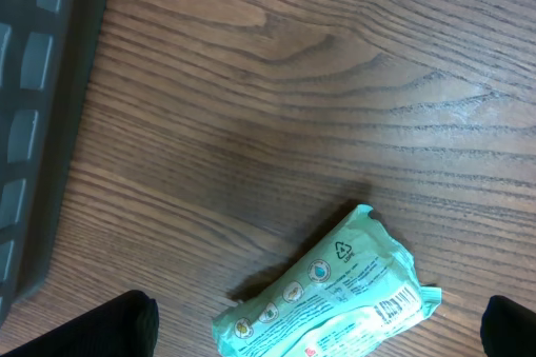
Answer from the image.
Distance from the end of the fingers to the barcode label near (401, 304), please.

118 mm

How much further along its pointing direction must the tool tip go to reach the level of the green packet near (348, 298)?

76 mm

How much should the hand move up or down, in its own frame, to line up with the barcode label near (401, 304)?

down 74 mm

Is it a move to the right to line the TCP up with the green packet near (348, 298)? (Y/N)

Y

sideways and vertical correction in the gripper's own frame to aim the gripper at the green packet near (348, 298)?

right 19 mm and down 68 mm

